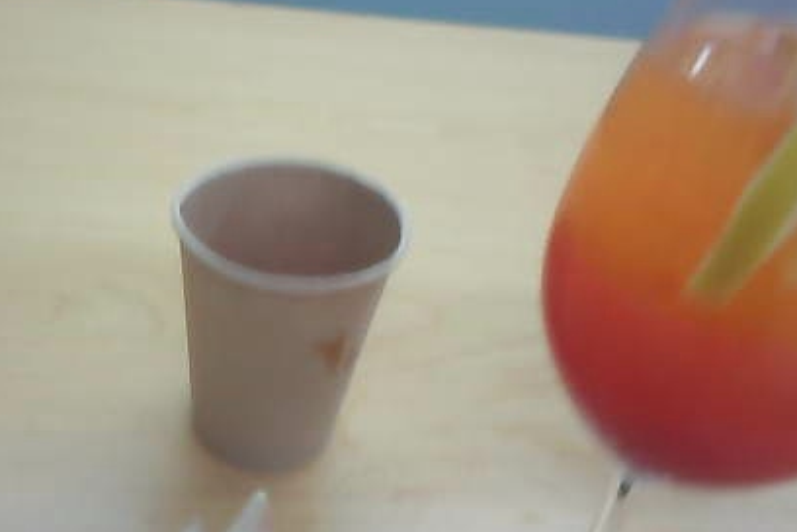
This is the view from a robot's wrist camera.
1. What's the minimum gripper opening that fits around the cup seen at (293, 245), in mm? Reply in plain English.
Side to side, the width of the cup seen at (293, 245) is about 61 mm.
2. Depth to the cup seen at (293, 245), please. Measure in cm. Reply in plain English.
The distance from the camera to the cup seen at (293, 245) is 32 cm.
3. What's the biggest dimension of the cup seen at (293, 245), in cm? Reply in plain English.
Measured along its longest side, the cup seen at (293, 245) is about 11 cm.
